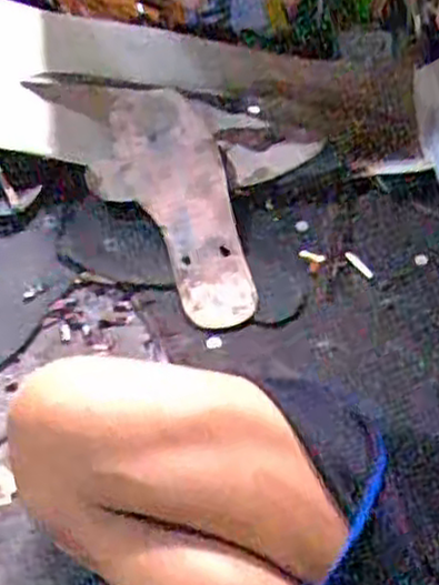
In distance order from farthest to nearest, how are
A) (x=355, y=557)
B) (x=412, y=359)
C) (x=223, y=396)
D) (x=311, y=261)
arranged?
(x=311, y=261), (x=412, y=359), (x=223, y=396), (x=355, y=557)

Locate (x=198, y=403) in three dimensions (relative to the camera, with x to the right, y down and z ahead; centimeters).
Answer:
(-1.3, 6.8, 49.6)

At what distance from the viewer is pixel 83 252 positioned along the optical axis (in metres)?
0.77

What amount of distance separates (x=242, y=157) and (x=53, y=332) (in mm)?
251

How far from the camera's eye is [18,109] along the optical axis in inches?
30.95

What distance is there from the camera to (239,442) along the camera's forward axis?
476 mm

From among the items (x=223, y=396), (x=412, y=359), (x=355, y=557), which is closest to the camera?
(x=355, y=557)

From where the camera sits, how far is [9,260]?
769 mm

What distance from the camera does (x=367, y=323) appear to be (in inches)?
27.78

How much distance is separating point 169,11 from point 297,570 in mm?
580

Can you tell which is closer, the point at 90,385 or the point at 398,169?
the point at 90,385

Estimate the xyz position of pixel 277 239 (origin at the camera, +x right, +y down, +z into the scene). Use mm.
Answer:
(54, -49, 761)

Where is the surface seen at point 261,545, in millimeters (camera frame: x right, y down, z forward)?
(24, 143, 456)

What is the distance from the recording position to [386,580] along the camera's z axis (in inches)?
17.36

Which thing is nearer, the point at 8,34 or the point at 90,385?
the point at 90,385

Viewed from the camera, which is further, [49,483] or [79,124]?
[79,124]

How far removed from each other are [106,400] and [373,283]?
319 mm

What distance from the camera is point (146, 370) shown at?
0.53m

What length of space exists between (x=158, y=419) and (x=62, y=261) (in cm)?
31.9

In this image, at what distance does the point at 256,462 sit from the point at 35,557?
0.696ft

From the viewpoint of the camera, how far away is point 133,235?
763 mm

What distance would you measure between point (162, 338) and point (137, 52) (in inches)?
12.33

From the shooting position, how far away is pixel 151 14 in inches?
32.04
